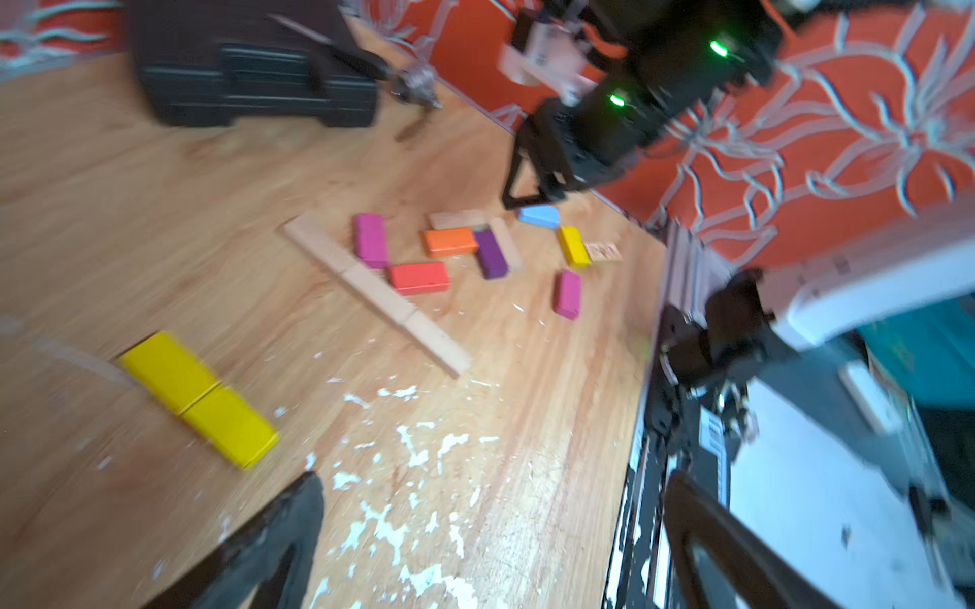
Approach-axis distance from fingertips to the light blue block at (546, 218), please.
43.3cm.
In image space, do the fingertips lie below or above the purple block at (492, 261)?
Below.
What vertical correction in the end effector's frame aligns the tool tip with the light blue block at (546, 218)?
Down: 4.7cm.
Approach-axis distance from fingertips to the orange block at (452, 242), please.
33.2cm.
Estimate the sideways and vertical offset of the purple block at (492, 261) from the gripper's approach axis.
Left: 0.1cm, down: 6.9cm.
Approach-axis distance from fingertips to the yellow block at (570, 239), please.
41.3cm.
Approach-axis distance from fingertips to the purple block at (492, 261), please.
33.1cm.
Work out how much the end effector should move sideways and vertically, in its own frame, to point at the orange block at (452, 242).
Left: 4.9cm, down: 4.6cm.
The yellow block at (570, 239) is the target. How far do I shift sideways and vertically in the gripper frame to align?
Right: 11.2cm, down: 7.0cm.
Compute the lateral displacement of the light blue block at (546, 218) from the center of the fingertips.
Right: 7.8cm.
